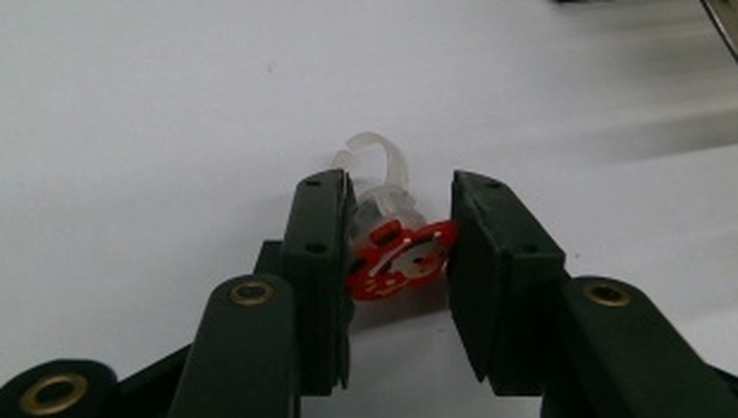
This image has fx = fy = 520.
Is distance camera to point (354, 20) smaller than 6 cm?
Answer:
no
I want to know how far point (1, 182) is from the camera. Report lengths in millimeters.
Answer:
about 114 mm
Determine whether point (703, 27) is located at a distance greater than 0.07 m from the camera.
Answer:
yes
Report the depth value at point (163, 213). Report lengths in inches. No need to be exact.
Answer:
about 4 in
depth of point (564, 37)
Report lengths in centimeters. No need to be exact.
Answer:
about 15 cm
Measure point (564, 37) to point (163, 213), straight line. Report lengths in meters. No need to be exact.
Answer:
about 0.12 m
